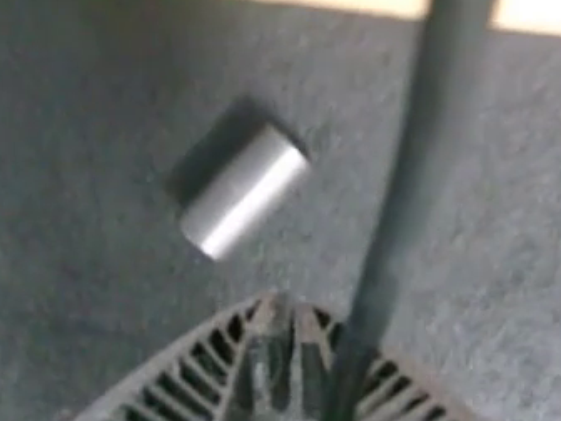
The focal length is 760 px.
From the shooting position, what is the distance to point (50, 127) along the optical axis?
0.228 meters

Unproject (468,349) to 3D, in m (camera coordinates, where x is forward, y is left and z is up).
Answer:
(0.210, -0.052, -0.039)

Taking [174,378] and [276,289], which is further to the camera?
[276,289]

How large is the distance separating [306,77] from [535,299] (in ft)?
0.291

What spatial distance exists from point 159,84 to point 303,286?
0.072 metres

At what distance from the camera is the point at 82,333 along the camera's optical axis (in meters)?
0.229

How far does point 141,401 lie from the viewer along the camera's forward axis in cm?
10.3

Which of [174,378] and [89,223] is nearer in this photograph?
[174,378]

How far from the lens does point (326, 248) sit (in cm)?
21.6

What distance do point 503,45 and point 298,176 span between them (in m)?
0.067

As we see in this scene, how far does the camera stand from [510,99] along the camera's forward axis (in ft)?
0.676

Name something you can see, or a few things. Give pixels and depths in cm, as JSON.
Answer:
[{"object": "short dark grey sleeve", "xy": [239, 187], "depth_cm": 20.7}]

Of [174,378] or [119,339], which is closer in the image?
[174,378]

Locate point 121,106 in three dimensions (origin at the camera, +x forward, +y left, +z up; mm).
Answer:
(224, 47, 31)

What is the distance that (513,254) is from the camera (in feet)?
0.679

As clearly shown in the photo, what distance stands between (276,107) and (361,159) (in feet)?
0.094

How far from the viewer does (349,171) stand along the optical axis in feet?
0.701

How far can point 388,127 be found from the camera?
211mm
